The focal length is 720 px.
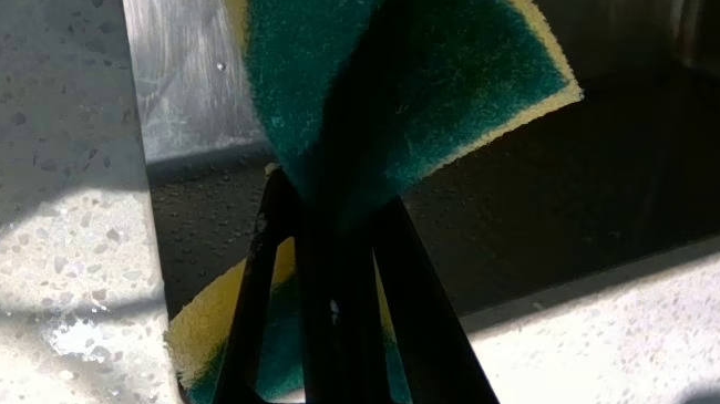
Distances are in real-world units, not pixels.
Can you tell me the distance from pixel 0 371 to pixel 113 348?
0.109ft

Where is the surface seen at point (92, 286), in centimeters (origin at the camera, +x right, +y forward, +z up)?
(-8.0, 20.3, -2.5)

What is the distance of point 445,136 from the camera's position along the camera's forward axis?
0.327 feet

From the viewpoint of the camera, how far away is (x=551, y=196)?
405 millimetres

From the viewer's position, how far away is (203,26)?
16.33 inches

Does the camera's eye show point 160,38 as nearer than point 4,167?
No

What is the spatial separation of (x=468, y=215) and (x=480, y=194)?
2.6 centimetres

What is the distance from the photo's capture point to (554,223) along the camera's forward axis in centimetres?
37.9

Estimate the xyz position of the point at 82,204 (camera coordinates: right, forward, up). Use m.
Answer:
(-0.079, 0.194, -0.001)

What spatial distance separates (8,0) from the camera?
16.9 cm

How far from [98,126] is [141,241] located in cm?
3.7

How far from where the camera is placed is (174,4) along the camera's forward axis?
0.40 metres

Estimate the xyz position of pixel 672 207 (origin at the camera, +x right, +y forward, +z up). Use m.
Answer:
(0.157, 0.395, -0.003)

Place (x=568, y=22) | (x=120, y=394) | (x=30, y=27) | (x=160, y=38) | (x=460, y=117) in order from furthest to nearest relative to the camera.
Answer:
(x=568, y=22) → (x=160, y=38) → (x=120, y=394) → (x=30, y=27) → (x=460, y=117)

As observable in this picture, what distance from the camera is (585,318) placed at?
0.32 m

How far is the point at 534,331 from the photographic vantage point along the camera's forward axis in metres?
0.31

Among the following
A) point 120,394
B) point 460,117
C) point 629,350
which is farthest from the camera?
point 629,350

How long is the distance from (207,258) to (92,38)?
0.18 m

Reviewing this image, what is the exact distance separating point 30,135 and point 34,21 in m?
0.03

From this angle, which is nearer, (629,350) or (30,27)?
(30,27)

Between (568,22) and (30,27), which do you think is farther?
(568,22)

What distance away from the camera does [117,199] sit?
0.20 m
